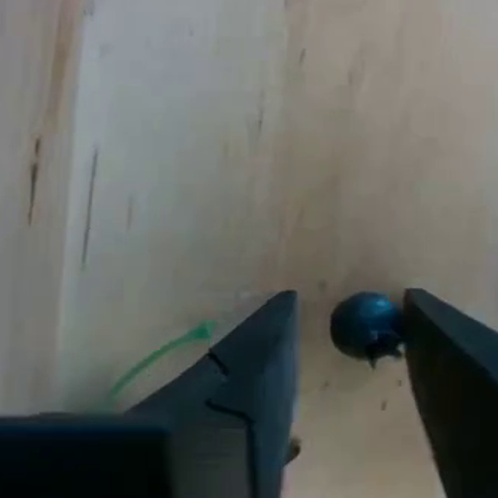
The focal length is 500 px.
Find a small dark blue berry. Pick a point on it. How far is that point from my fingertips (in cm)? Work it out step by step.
Where the fingertips would meet: at (360, 319), depth: about 10.9 cm
Small dark blue berry: at (364, 326), depth: about 10.5 cm
Ahead = object depth - fingertip depth = 10.5 - 10.9 = -0.4 cm
Right of the fingertips: about 0.0 cm
Down from the fingertips: about 0.1 cm
Total distance = sqrt(ahead^2 + right^2 + down^2) = sqrt((-0.4)^2 + 0.0^2 + 0.1^2) = 0.4 cm
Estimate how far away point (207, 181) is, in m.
0.105
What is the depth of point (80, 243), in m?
0.105
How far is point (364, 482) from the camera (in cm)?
11.2
